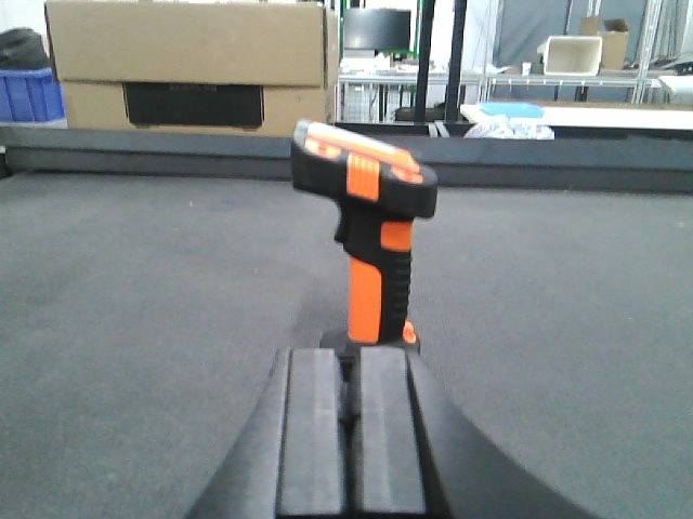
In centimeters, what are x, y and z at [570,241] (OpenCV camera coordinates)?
(27.8, 0.1, 67.0)

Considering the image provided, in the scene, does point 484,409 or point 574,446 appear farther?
point 484,409

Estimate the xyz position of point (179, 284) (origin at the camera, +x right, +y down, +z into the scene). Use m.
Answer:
(-0.168, 0.045, 0.539)

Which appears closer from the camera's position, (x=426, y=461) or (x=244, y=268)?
(x=426, y=461)

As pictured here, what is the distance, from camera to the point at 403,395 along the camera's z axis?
4.03 inches

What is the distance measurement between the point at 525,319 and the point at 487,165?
1.585 feet

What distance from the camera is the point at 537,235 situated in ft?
2.266

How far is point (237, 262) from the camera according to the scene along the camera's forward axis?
1.957 ft

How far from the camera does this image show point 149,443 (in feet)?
1.077

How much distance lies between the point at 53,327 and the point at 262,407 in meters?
0.434

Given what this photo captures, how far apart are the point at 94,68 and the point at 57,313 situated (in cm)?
60.0

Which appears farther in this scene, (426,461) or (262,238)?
(262,238)

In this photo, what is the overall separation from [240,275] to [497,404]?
0.983 feet

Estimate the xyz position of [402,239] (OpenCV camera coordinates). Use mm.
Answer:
(37, -1, 357)

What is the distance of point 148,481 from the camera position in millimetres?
300

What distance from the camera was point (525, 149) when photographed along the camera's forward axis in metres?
0.899

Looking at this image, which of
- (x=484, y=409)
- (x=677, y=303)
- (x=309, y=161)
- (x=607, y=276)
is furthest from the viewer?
(x=607, y=276)

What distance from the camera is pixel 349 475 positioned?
0.082 m

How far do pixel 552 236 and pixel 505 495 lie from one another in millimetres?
662

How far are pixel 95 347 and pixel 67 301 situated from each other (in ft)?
0.329

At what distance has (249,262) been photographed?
1.958ft

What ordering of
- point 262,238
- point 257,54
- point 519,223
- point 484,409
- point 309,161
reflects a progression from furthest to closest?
point 257,54 > point 519,223 > point 262,238 > point 484,409 > point 309,161

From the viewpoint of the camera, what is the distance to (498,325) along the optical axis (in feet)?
1.542
